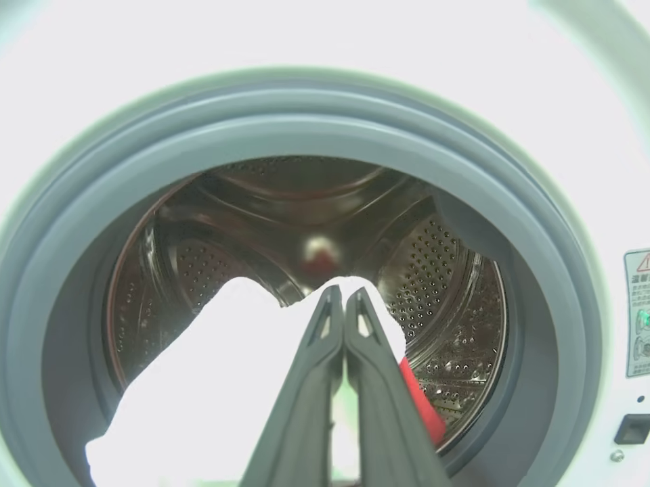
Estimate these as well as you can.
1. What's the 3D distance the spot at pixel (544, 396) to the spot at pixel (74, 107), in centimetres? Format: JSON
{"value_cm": 26}
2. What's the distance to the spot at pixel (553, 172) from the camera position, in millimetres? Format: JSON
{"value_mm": 136}
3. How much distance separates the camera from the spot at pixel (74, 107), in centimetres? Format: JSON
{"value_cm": 13}
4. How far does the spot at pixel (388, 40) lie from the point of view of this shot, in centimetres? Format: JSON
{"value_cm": 13}
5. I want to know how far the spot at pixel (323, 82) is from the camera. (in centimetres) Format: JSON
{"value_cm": 13}
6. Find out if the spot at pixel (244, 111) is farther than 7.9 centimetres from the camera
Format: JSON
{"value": true}
